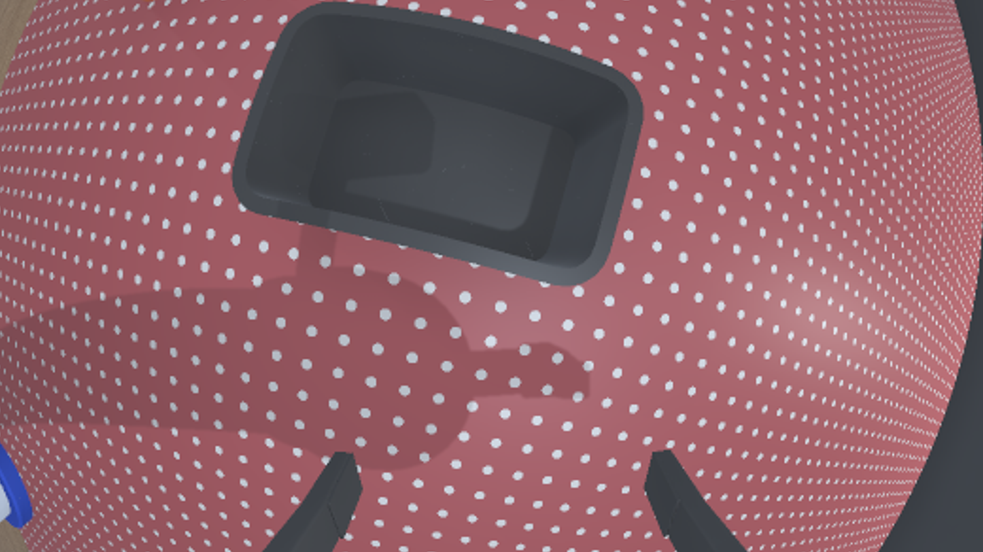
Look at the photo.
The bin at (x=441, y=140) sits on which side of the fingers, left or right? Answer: Left
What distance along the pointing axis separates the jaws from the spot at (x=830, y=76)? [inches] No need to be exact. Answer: 4 inches
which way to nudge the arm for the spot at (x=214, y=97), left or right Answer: Left
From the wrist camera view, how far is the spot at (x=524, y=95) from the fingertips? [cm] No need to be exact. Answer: 13 centimeters
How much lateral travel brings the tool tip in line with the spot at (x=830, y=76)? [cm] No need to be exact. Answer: 21 centimeters to the right
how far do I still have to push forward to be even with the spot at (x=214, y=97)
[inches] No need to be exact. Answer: 2 inches
